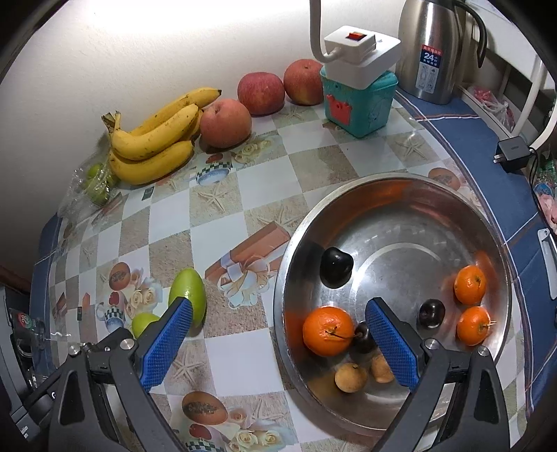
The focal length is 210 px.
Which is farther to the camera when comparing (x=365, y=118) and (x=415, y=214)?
(x=365, y=118)

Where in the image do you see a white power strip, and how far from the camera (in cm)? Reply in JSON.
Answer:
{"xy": [355, 71], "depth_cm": 14.5}

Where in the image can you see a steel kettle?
(432, 49)

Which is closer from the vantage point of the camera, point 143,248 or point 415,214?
point 415,214

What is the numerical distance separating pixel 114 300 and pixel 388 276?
1.080 ft

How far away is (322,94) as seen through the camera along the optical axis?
26.5 centimetres

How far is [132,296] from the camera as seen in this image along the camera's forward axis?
0.216 meters

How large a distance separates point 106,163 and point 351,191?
15.20 inches

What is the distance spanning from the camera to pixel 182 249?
8.81 inches

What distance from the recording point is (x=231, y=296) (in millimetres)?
195

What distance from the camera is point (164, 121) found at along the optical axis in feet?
0.849

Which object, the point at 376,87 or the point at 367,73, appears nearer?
the point at 367,73

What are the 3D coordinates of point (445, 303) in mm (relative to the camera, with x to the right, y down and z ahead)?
(160, 62, 150)

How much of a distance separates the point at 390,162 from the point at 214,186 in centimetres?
21.6

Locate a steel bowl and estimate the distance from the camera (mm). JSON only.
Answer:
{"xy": [393, 216], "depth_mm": 189}

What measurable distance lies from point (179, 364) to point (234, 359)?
65 millimetres

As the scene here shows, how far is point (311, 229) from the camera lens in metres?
0.174

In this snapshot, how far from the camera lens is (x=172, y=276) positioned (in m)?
0.215

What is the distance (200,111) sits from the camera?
0.267 m

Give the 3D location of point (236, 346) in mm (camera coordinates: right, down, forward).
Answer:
(-38, 99, 176)
